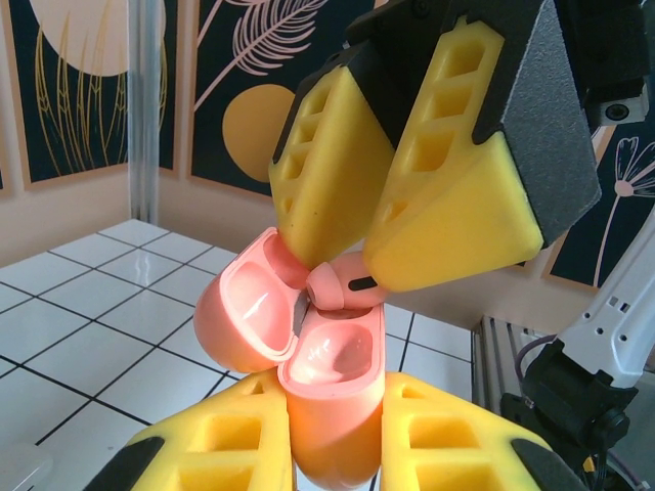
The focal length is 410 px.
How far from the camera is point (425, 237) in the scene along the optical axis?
0.290 feet

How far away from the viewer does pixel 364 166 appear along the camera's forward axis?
0.14m

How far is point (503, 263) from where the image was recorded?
0.09 meters

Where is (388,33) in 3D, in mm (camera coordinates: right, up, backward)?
(21, 72, -134)

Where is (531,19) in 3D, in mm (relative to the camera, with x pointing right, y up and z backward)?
(42, 46, -81)

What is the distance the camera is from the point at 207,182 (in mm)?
823

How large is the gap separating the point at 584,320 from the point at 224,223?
2.161 feet

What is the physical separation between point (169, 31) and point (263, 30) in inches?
7.34

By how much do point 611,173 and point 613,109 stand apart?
1.965 feet

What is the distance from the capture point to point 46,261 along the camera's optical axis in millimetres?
637

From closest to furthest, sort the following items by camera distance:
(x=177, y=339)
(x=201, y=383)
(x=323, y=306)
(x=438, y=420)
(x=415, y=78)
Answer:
(x=438, y=420)
(x=323, y=306)
(x=415, y=78)
(x=201, y=383)
(x=177, y=339)

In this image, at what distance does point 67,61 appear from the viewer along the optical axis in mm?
627

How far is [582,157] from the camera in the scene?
3.80 inches

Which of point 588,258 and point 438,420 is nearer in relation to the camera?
point 438,420

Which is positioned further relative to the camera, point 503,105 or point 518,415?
point 518,415

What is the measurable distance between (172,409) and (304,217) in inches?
15.47

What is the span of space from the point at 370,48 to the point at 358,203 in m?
0.05

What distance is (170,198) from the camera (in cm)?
86.1

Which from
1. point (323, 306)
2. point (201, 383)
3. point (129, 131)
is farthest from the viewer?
point (129, 131)

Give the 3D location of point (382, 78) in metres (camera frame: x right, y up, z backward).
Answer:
(0.019, 0.058, -0.138)

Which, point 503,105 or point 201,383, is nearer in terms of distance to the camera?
point 503,105

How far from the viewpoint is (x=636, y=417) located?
0.57 metres
